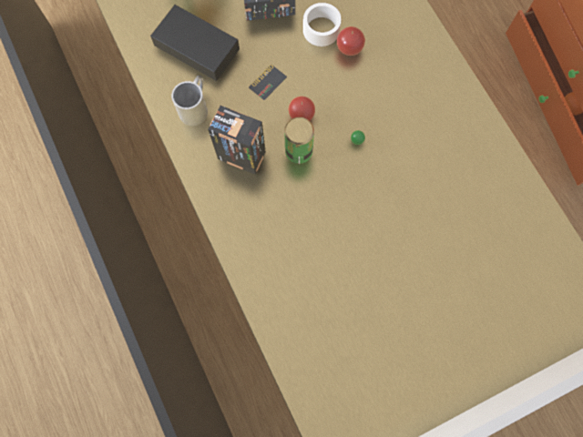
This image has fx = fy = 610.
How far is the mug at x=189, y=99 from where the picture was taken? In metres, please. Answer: 1.5m
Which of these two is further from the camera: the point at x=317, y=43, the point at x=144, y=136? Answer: the point at x=144, y=136
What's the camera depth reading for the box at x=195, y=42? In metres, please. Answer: 1.5m
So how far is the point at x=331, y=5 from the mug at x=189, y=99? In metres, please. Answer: 0.4m
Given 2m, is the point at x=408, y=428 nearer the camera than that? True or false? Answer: true
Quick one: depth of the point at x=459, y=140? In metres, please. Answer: 1.5m
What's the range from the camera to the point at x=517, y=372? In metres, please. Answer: 1.3m
